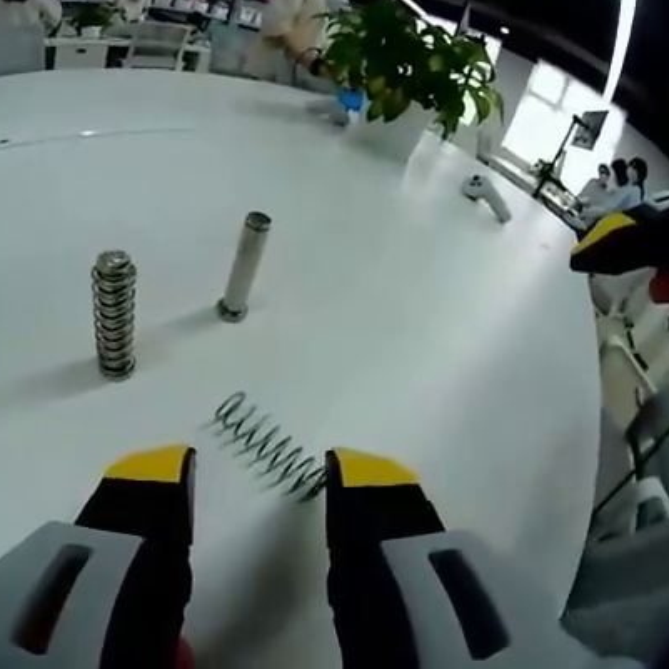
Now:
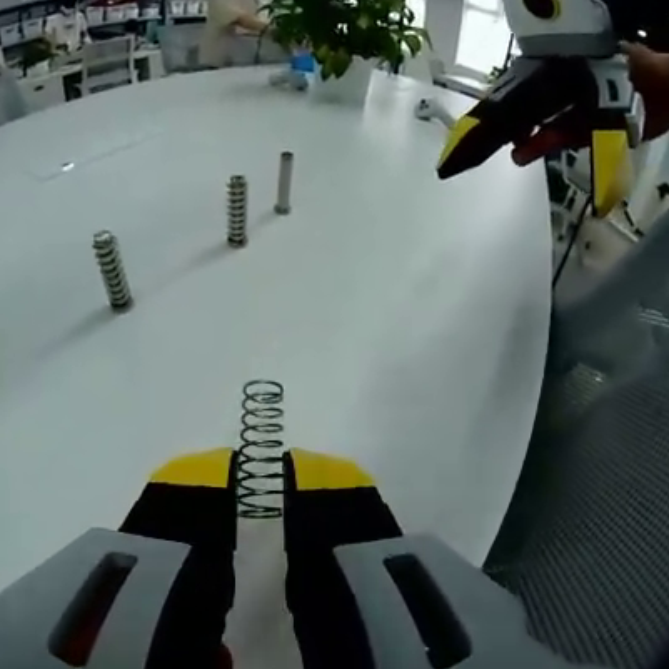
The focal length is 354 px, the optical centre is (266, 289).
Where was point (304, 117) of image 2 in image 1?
[336, 159]
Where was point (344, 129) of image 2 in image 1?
[380, 185]
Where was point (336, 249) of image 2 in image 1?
[297, 430]
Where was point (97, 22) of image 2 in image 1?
[163, 5]
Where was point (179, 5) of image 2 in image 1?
[249, 14]
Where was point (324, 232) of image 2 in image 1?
[289, 382]
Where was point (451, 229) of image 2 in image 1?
[494, 400]
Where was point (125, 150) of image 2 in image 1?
[83, 141]
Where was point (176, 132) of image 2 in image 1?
[159, 133]
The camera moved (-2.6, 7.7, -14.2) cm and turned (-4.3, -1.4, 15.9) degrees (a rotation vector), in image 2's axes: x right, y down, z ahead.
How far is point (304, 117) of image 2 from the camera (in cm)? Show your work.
Same point in image 1: (336, 159)
Lens distortion: too large to triangulate
Estimated depth ~ 61.3 cm
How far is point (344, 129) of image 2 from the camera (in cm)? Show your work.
Same point in image 1: (380, 185)
Lens distortion: too large to triangulate
Estimated depth ~ 57.1 cm
